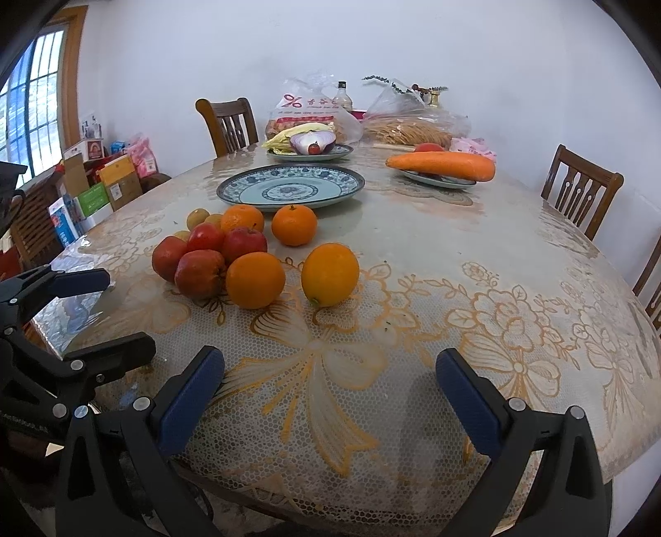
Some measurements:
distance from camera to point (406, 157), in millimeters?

336

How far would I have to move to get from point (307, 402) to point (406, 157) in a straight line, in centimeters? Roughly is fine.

35

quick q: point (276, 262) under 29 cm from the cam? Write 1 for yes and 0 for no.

1

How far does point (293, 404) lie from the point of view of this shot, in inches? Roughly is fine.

4

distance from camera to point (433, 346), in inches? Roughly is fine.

5

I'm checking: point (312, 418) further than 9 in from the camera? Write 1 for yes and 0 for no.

0

